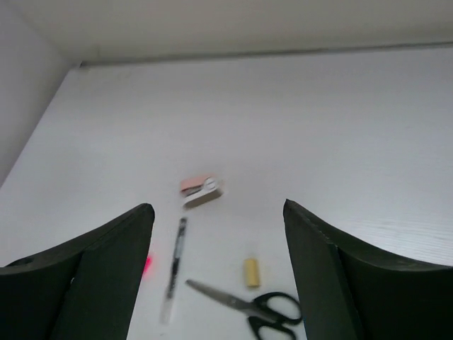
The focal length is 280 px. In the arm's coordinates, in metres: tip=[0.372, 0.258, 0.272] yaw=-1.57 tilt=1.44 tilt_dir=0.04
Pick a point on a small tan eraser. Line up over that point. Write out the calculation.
Small tan eraser: at (250, 263)
Where the gripper would land: (283, 285)
Offset right in the image ≈ -0.035 m
Offset up in the image ≈ 0.025 m
Image right, in the arm's axes = (cos(yaw), sin(yaw)) = (cos(-1.57), sin(-1.57)) = (0.001, -1.000)
Image up, in the arm's axes = (-sin(yaw), cos(yaw)) = (1.000, 0.001)
Move = offset right × image right + offset up × image up = -0.035 × (0.001, -1.000) + 0.025 × (1.000, 0.001) = (0.025, 0.035) m
Goal = tip + move = (0.372, 0.258) + (0.025, 0.035) = (0.397, 0.293) m
Length of the move = √(0.025² + 0.035²) = 0.043 m
Lined up already (within 0.02 m)? 0.043 ≥ 0.02, so no
